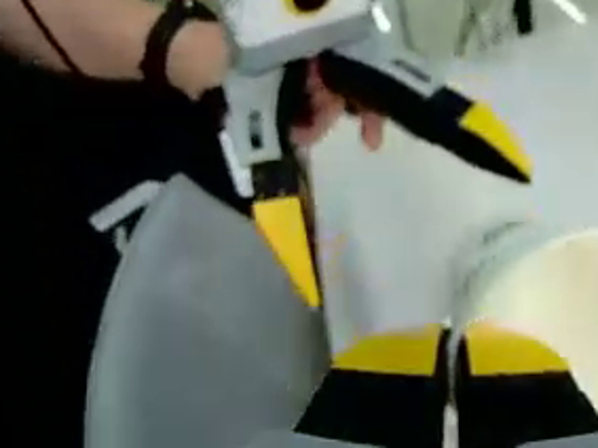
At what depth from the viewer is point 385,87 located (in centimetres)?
22.4

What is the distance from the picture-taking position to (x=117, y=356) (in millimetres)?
281

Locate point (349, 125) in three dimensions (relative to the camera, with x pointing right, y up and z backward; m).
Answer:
(0.065, 0.128, -0.576)

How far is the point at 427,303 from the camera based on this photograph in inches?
15.00

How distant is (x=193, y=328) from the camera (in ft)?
1.057

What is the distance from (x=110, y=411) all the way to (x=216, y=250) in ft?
0.530

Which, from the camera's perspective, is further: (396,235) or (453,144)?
(396,235)

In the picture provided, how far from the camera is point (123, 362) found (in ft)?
0.915

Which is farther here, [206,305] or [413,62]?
[206,305]

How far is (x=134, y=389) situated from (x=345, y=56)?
24.8 centimetres

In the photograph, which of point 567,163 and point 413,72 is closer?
point 413,72

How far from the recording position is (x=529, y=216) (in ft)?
1.271

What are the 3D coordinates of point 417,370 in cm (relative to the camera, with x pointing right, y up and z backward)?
(2.3, -3.2, -9.0)

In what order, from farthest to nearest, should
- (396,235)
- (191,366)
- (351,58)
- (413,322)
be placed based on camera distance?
(396,235), (413,322), (191,366), (351,58)

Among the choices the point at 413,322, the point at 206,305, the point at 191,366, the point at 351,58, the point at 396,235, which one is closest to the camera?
the point at 351,58

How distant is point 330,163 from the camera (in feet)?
1.786

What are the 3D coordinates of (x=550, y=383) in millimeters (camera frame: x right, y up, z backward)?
(48, -36, -79)

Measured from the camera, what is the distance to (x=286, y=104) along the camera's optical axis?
24.1cm

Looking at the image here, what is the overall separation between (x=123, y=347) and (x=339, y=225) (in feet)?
0.883

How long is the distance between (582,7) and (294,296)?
2.501m

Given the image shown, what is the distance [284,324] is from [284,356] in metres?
0.030

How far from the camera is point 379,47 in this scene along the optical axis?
0.234 metres

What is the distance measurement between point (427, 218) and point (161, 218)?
255 millimetres
